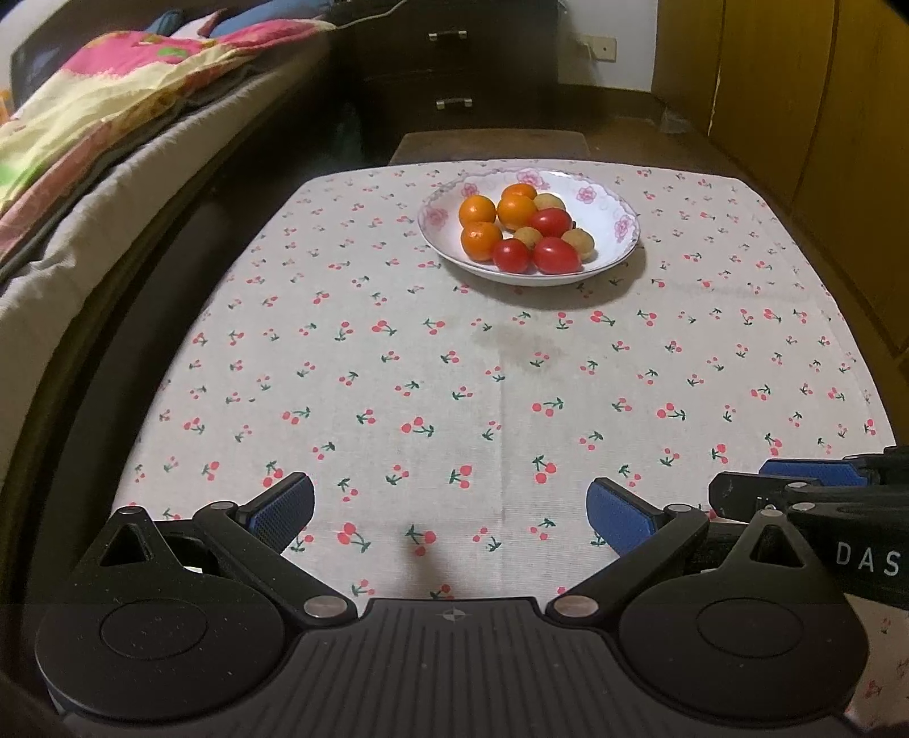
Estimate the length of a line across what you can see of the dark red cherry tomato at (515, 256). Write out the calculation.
Actual size ≈ 2.9 cm
Endpoints: (492, 256), (530, 256)
Size in pixels = 530 − 492 = 38 px
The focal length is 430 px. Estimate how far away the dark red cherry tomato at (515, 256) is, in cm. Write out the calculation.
Distance from the camera = focal length × actual size / size in pixels = 430 × 2.9 / 38 = 32.8 cm
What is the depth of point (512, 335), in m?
0.298
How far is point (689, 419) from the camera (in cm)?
24.5
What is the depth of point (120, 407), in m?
0.262
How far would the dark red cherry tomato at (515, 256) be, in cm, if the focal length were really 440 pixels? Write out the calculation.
Distance from the camera = focal length × actual size / size in pixels = 440 × 2.9 / 38 = 33.6 cm
